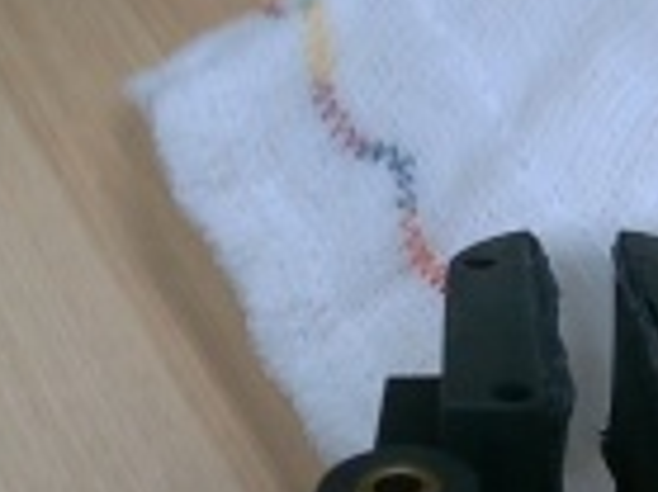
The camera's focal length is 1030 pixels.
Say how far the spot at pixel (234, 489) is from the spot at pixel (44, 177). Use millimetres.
63
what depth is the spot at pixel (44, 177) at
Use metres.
0.179
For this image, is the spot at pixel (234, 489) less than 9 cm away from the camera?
no
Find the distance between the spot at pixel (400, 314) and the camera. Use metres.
0.150
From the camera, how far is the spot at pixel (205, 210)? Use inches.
6.6
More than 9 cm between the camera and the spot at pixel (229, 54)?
yes
